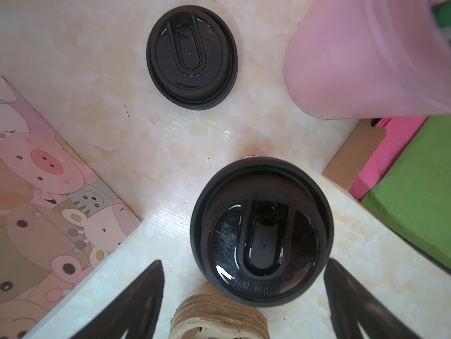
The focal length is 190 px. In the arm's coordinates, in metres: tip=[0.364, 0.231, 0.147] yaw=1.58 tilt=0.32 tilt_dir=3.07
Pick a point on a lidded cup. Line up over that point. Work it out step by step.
Lidded cup: at (261, 232)
Spot straight below the gripper: (242, 259)
Offset right in the picture ~ 0.010 m
Offset up in the picture ~ 0.015 m
Picture right, in the arm's axes = (cos(yaw), sin(yaw)) = (cos(1.58), sin(1.58)) = (-0.009, 1.000)
Picture up, in the arm's axes = (-sin(yaw), cos(yaw)) = (-1.000, -0.009)
Move = offset right * picture right + offset up * picture up = 0.010 * (-0.009, 1.000) + 0.015 * (-1.000, -0.009) = (-0.015, 0.010) m
Goal = tip + move = (0.364, 0.231) + (-0.015, 0.010) = (0.349, 0.241) m
Distance to move = sqrt((-0.015)**2 + 0.010**2) = 0.018 m
Lined up already (within 0.02 m)? 0.018 < 0.02, so yes
